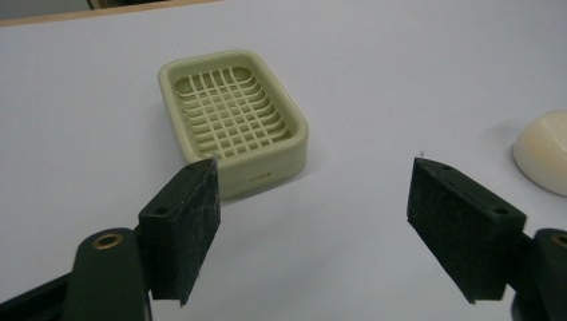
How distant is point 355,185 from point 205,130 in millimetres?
116

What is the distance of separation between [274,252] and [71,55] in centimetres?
28.4

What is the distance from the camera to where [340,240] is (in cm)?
17.8

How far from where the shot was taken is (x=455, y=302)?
158mm

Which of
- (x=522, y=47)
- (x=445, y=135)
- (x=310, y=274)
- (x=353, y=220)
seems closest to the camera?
(x=310, y=274)

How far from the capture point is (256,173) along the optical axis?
0.611ft

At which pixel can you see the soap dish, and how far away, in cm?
(234, 121), 21.7 cm

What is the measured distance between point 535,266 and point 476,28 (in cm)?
42.4

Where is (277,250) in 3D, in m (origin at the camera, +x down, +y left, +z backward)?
(0.054, 0.003, -0.172)

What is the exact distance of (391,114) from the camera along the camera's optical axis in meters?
0.26

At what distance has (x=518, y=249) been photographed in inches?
2.64

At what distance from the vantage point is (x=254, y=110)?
9.20 inches

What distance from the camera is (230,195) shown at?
19.1 cm

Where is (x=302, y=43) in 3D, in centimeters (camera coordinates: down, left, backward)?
(-13.2, -2.3, -32.6)

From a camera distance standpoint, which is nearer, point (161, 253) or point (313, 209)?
point (161, 253)

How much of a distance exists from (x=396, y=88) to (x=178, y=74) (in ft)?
0.66

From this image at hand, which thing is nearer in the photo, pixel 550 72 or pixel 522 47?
pixel 550 72

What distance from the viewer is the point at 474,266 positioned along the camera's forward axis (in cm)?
7.2
